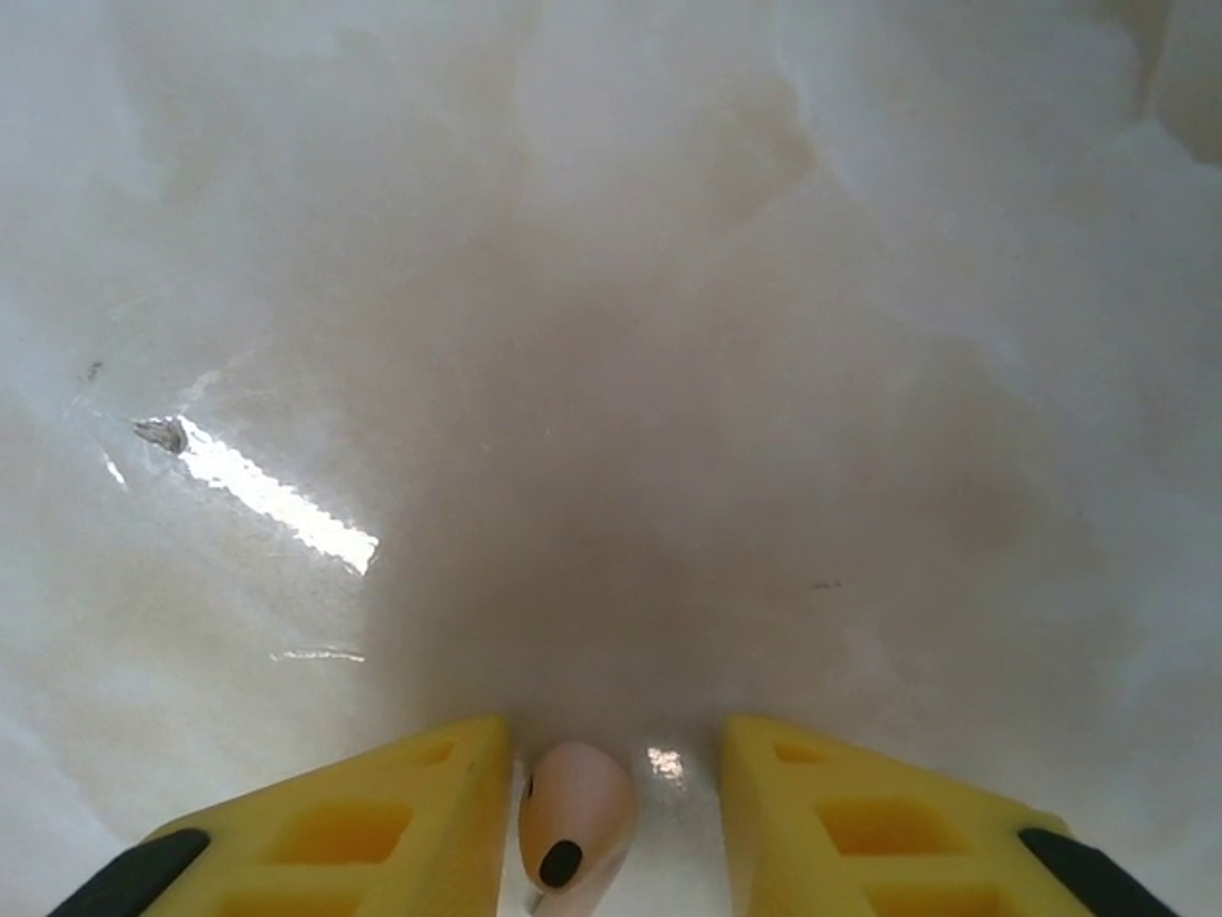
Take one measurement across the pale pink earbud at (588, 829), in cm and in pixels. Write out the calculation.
Real span ≈ 1.4 cm
Edge pixels: (520, 829), (632, 829)
Apparent span = 632 - 520 = 112 px
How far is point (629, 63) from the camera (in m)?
0.07
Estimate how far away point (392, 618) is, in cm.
8.8
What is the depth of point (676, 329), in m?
0.08
